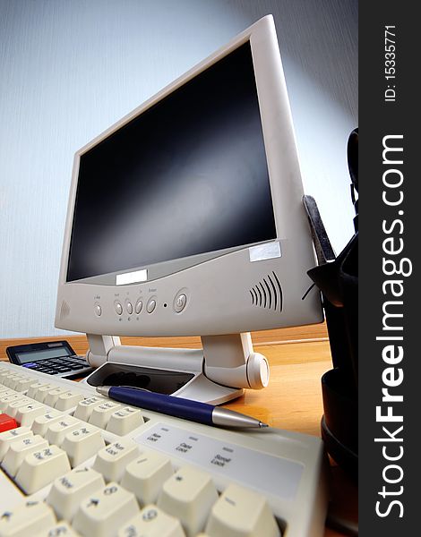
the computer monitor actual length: 32.5 cm.
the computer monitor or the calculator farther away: The calculator.
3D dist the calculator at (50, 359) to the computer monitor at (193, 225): 32.1 cm.
